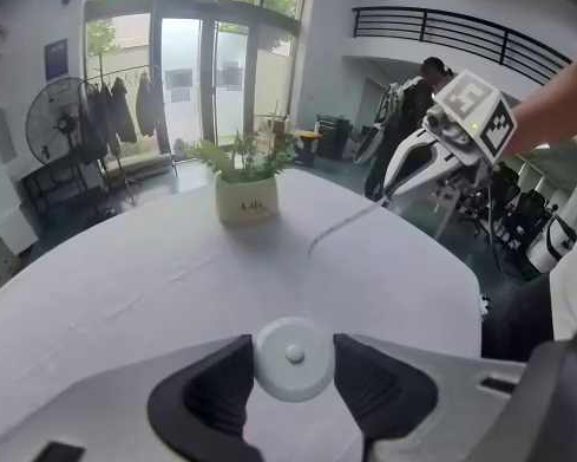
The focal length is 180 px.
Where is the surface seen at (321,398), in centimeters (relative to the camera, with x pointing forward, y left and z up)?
(12.5, -3.1, -15.9)

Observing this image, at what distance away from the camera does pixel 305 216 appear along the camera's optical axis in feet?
1.238

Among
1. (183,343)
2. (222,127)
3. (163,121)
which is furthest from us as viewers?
(222,127)

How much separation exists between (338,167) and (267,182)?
350.7 centimetres

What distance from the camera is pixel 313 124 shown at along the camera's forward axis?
13.209ft

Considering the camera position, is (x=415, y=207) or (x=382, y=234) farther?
(x=415, y=207)

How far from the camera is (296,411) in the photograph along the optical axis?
0.115m

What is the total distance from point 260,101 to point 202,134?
1.353 metres

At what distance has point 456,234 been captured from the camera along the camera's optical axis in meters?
1.982

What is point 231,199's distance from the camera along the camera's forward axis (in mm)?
301

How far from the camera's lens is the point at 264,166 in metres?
0.319

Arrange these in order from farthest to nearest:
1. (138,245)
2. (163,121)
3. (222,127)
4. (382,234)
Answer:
(222,127) → (163,121) → (382,234) → (138,245)

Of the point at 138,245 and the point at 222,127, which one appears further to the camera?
the point at 222,127

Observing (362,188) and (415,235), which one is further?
(362,188)

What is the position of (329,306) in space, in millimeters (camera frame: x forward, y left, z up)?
(212, -53, -97)

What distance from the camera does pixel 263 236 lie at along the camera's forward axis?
31.0 cm

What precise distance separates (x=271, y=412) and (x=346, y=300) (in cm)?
15.9

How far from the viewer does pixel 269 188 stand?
32.6 centimetres

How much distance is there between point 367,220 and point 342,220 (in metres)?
0.068

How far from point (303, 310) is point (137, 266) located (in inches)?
10.23

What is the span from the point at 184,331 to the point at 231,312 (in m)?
0.059

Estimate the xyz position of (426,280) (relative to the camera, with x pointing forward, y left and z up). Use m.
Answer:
(0.264, -0.250, -0.084)

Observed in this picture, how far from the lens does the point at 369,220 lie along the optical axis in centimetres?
40.2
